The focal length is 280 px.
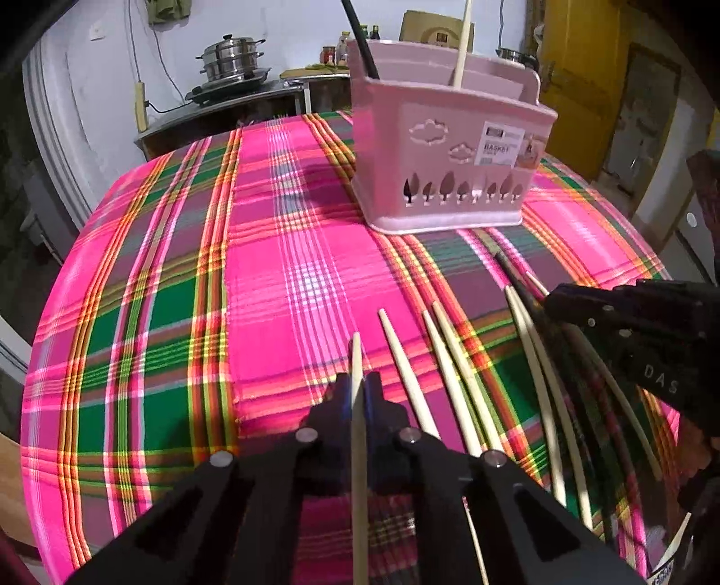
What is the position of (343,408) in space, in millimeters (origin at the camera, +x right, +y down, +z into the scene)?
(-5, 35, 93)

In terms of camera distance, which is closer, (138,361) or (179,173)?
(138,361)

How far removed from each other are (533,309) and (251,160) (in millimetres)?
332

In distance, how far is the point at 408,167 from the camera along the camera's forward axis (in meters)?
0.157

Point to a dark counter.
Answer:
[216, 112]

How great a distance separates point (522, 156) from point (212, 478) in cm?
24.7

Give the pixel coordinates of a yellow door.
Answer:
[580,67]

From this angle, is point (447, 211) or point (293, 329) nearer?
point (293, 329)

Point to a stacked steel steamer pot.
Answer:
[231,56]

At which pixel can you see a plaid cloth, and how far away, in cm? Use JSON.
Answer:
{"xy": [288, 252], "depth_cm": 18.4}

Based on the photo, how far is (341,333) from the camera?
14.7 centimetres

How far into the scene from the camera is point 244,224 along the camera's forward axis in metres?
0.205

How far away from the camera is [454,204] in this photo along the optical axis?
0.187 m

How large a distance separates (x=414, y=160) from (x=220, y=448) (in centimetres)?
19.5

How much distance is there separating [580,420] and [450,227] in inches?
6.48

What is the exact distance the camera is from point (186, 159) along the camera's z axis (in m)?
0.320

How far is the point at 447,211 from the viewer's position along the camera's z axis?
191 millimetres

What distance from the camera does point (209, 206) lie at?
8.97 inches

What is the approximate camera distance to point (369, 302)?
0.520 feet

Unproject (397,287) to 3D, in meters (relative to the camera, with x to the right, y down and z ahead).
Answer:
(0.025, -0.013, 0.165)

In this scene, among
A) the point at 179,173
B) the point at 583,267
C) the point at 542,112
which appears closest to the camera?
the point at 542,112
